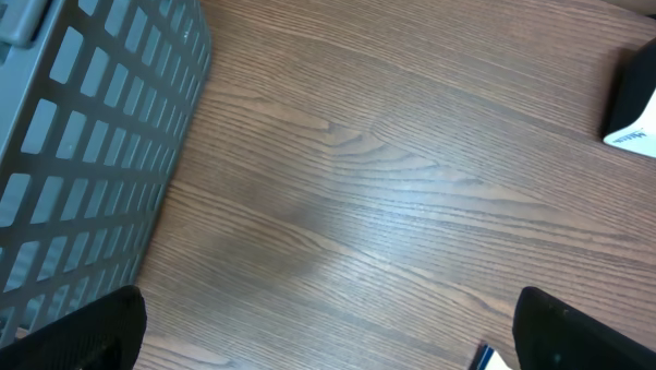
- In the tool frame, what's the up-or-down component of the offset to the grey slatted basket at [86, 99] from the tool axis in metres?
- Up by 0.028 meters
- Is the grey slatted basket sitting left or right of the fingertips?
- Left
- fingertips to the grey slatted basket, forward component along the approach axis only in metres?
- 0.120 meters
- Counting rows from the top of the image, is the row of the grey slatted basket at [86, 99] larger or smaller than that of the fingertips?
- Smaller
